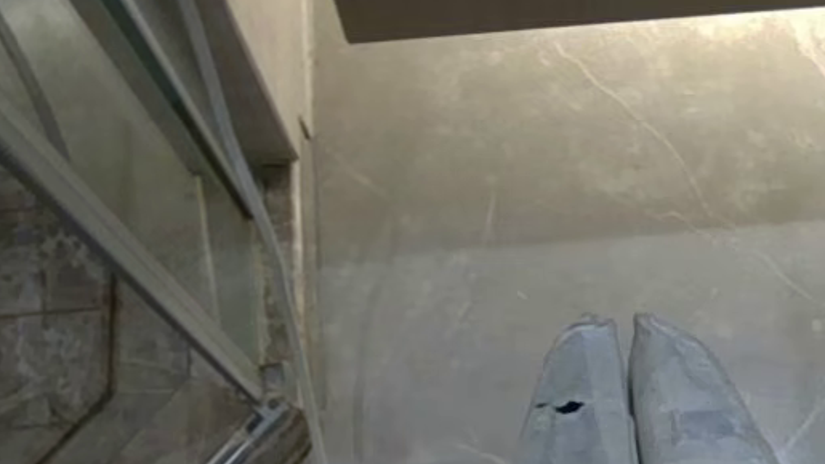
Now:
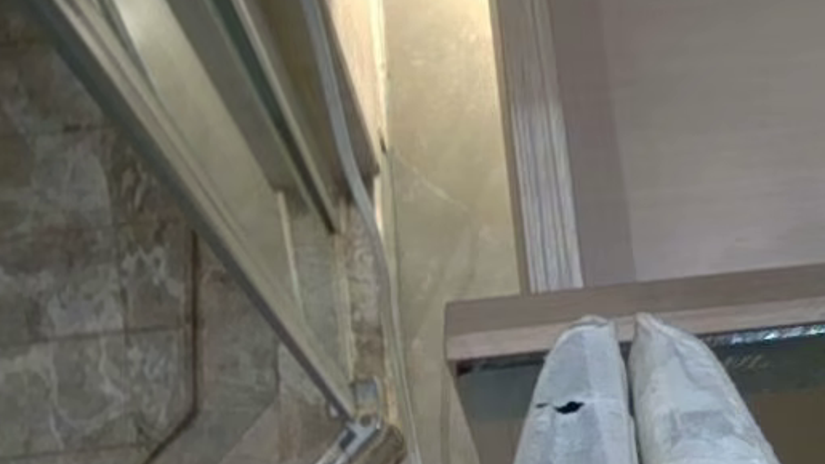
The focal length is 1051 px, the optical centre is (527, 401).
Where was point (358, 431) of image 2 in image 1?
[265, 414]
